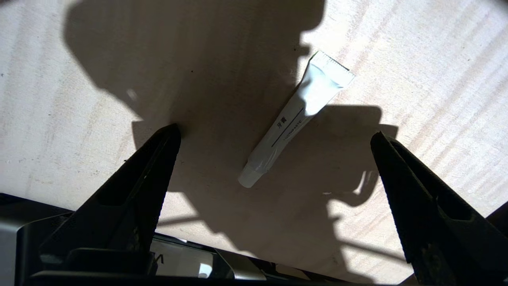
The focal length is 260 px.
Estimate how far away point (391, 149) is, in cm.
10.0
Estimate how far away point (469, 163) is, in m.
0.13
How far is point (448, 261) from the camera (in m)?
0.07
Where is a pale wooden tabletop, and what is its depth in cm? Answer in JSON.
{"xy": [60, 119], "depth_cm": 11.8}
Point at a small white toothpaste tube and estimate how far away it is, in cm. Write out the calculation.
Position in the image: (293, 119)
Opposite edges: (248, 157), (338, 62)
Size in the image = √((338 - 248)² + (157 - 62)²) = 131 px
True size ≈ 5.9 cm
Distance = focal length × true size / size in the image = 260 × 5.9 / 131 = 11.7 cm
